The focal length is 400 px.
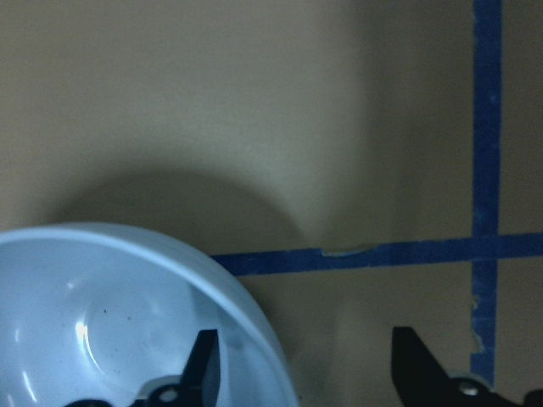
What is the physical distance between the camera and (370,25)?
146 millimetres

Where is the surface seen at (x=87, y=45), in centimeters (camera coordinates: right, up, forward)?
(-7.4, 6.1, 15.3)

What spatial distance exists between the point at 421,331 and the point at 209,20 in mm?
154

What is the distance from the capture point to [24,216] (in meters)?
0.17

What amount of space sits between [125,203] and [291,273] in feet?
0.26

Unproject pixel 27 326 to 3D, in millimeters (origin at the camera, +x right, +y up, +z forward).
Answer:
(-111, -55, 175)

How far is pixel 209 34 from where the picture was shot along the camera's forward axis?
0.15 meters

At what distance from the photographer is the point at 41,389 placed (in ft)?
0.58

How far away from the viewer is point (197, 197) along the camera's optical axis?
168 millimetres

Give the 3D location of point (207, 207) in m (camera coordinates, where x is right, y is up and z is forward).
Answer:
(-0.030, -0.002, 0.169)

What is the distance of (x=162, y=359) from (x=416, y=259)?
123 millimetres

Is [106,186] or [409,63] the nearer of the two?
[409,63]

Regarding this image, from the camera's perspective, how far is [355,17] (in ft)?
0.48

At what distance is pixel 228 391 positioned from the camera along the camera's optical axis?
0.590 ft

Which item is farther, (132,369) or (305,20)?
(132,369)

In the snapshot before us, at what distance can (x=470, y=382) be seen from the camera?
0.364 ft

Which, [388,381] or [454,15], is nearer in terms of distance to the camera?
[454,15]

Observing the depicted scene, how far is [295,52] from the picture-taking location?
0.489 feet

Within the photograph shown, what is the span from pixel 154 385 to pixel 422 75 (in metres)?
0.14

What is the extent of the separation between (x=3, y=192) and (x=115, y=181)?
50mm

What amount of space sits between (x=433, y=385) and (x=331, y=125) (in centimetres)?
9.6
